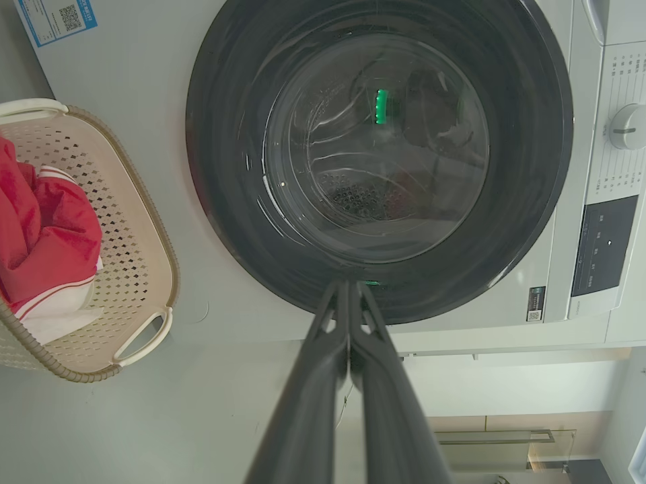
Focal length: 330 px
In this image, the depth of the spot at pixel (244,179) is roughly 0.436 meters.
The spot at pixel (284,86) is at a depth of 0.404 meters.
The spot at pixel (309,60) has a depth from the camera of 0.390 meters.
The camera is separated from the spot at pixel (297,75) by 0.400 meters.
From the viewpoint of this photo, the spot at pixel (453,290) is 0.423 meters away.
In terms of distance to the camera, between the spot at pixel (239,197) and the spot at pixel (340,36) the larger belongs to the spot at pixel (239,197).
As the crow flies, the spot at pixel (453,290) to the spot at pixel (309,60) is 0.333 meters.
